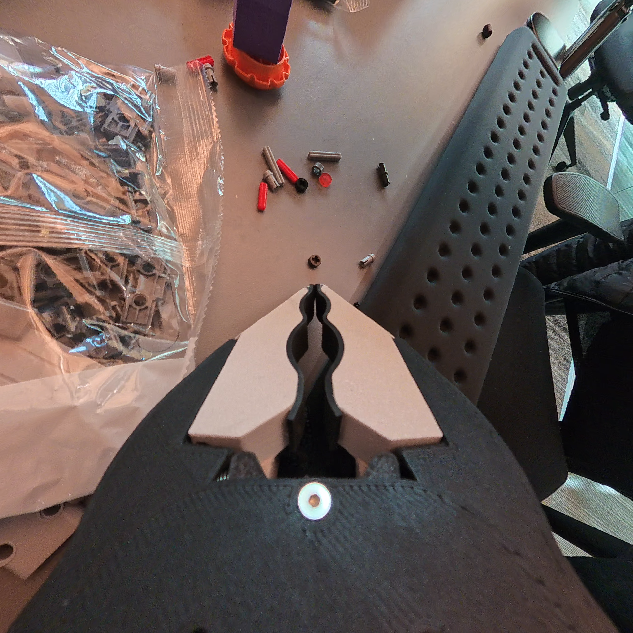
Which lies at a shorter distance from the camera: the dark round pin at pixel (314,261) or the black perforated plate at pixel (480,205)? Use a full sentence. Answer: Measured from the camera, the closer of the dark round pin at pixel (314,261) and the black perforated plate at pixel (480,205) is the dark round pin.
Which has more distance from the camera: the purple block at pixel (262,27) or the spot at pixel (558,349)? Use a full sentence. Answer: Of the spot at pixel (558,349) and the purple block at pixel (262,27), the one sitting further away is the spot at pixel (558,349).
The spot at pixel (409,247) is how far from the camera? Use a full sentence. Answer: The z-distance from the camera to the spot at pixel (409,247) is 168mm.
Would you say the spot at pixel (96,302) lies more than 57mm from where the camera is? Reply YES or NO. Answer: YES
How far into the scene is the spot at pixel (354,206), counting from the camera? Use a full sentence. Answer: From where the picture was taken, the spot at pixel (354,206) is about 181mm away.
How far away from the viewer does the spot at pixel (1,261) sit? Use a full sentence. Answer: The spot at pixel (1,261) is at a depth of 86mm.
